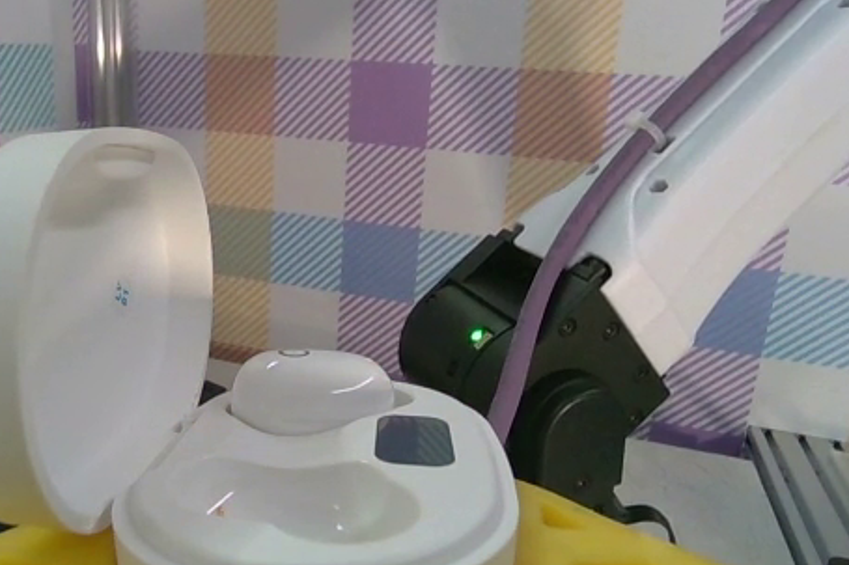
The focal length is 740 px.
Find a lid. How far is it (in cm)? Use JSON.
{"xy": [71, 310], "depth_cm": 7.7}
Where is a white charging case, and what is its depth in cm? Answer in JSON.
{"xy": [329, 562], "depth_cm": 5.6}
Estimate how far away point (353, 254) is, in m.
0.84
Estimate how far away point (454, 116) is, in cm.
76.6
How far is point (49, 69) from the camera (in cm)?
80.0
